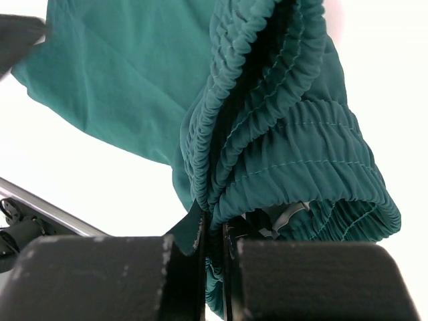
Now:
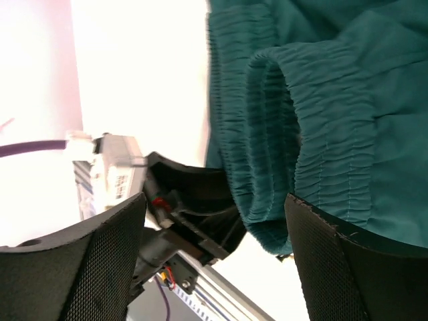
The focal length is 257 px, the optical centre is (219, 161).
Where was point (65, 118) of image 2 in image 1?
out of view
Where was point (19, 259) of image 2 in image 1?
on the gripper
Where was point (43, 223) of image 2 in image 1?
out of view
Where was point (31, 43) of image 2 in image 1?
out of view
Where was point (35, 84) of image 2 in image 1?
out of view
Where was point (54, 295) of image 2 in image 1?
on the gripper
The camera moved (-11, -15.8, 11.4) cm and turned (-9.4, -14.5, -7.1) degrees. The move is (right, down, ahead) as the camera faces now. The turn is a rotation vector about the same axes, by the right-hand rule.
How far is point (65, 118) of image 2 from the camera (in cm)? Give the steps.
Same point in image 1: out of view, so can't triangulate
Depth: about 52.9 cm
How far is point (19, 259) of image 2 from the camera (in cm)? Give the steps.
Same point in image 1: it moves with the camera, so can't triangulate
Depth: about 5.3 cm
